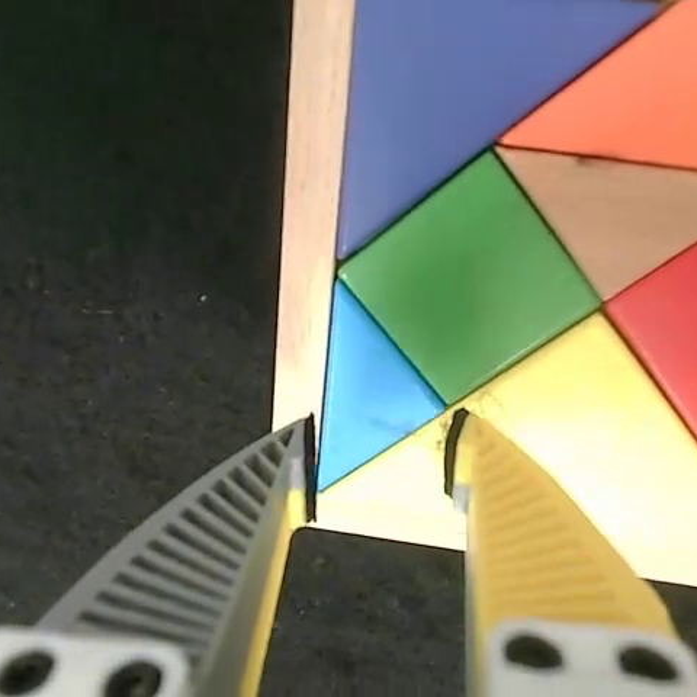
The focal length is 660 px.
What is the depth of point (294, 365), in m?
0.137
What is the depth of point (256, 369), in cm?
14.5
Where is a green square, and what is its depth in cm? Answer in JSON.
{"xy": [469, 276], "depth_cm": 12.5}
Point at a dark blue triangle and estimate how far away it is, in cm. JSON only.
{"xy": [465, 87], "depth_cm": 11.3}
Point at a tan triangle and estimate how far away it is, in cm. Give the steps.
Location: (628, 219)
Edge pixels: (626, 286), (641, 165)
Apparent span = sqrt((641 - 626)^2 + (286 - 165)^2) = 122 px
True span ≈ 2.2 cm
Depth = focal length * true span / apparent span = 660 * 2.2 / 122 = 11.9 cm
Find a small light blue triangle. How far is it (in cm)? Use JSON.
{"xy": [365, 384], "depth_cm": 13.6}
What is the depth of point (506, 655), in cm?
7.3
